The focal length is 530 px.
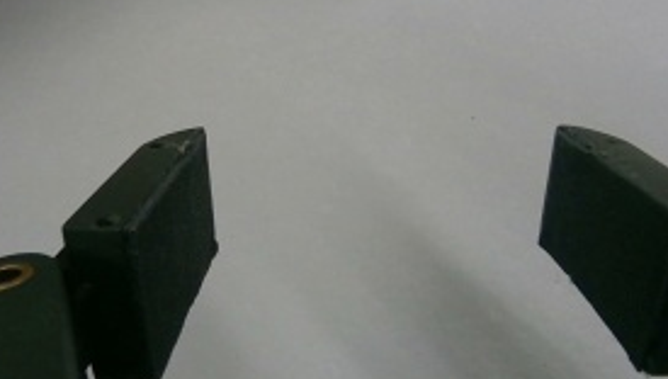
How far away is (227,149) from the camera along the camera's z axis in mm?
185

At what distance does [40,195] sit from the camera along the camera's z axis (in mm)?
192

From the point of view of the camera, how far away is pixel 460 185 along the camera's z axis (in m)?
0.158

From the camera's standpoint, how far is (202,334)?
15.0 centimetres

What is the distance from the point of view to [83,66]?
0.743 feet

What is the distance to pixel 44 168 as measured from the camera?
0.652 feet

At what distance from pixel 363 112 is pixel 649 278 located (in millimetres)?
118

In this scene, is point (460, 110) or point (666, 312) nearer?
point (666, 312)

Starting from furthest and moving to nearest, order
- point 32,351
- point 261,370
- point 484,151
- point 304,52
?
point 304,52 → point 484,151 → point 261,370 → point 32,351

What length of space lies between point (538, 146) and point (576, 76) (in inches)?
1.27

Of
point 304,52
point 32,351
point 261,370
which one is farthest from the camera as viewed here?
point 304,52

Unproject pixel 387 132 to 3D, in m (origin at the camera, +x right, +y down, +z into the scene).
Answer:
(0.018, -0.019, 0.175)

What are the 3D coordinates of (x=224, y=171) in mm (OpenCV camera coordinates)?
(-37, -6, 180)

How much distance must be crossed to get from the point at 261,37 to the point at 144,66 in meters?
0.050

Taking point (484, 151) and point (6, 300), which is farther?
point (484, 151)

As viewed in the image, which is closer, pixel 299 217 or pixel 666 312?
pixel 666 312

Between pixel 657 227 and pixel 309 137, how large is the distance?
0.401ft

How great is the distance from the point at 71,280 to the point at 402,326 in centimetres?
9.0

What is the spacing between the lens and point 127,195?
7.6 cm

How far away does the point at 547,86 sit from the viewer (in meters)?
0.171

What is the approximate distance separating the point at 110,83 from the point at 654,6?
0.684 ft

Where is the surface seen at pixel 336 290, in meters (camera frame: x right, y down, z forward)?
(0.001, 0.028, 0.149)

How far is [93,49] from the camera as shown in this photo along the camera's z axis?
23.1 centimetres
